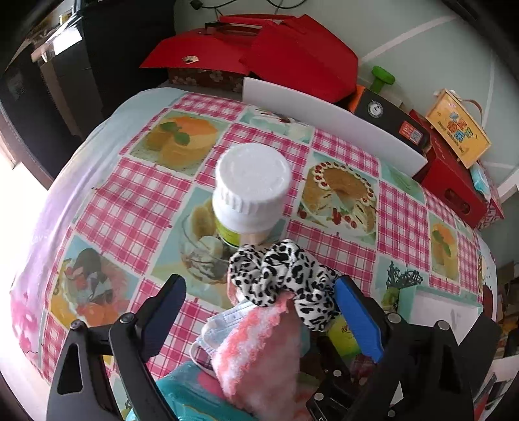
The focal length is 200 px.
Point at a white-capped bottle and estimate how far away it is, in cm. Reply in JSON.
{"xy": [249, 191], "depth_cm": 11.8}
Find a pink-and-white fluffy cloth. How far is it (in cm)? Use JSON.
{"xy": [259, 353], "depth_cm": 10.8}
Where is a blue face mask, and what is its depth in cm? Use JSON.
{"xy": [223, 321], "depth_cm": 14.8}
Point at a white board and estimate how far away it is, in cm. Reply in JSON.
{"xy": [331, 120], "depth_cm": 31.6}
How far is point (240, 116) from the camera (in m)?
0.28
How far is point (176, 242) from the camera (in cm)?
19.7
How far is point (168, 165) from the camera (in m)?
0.23
